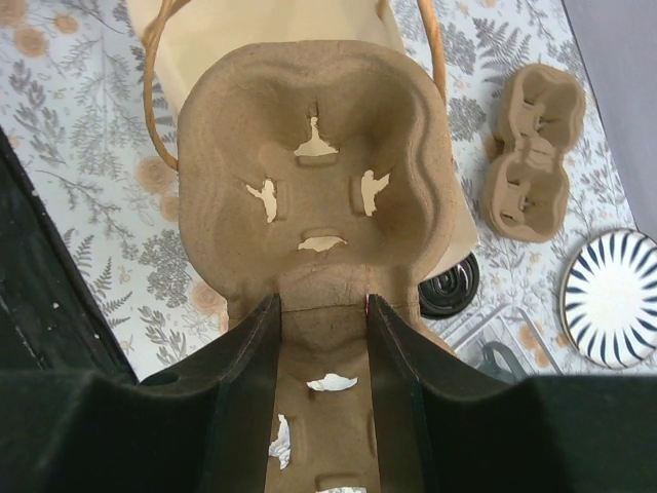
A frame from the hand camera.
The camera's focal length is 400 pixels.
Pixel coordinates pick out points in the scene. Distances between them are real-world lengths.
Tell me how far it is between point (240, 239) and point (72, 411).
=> around 5.2 in
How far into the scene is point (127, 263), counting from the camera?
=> around 17.1 in
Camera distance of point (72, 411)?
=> around 1.3 in
